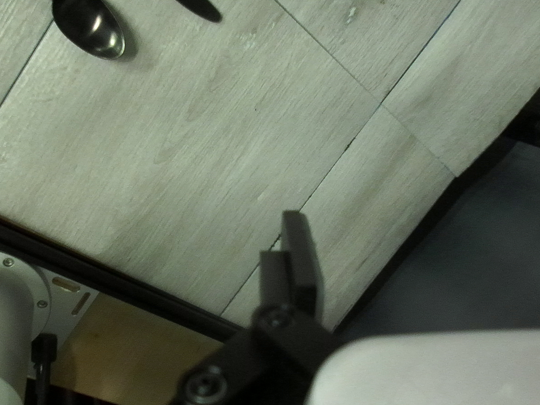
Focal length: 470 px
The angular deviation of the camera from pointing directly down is 31°.
